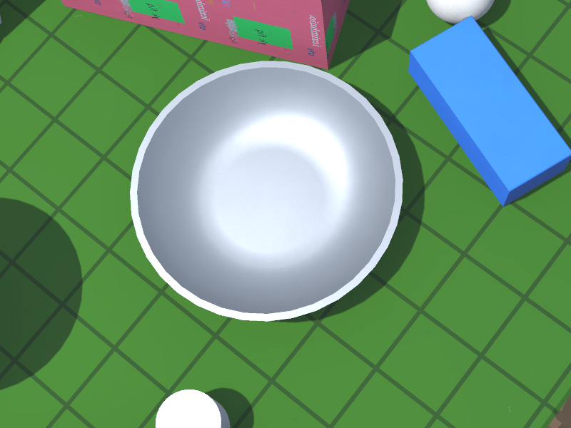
So how far away from us is the block located at 488,110 in this picture?
40.7 cm

i need the depth for the bowl located at 266,190
42.4 cm

Is distance camera to the surface at 209,80 smaller than 20 cm?
no

What's the camera depth reading for the surface at 230,320?
41.3 cm

Along the viewing direction, how far away is the surface at 17,222?
43.4 cm

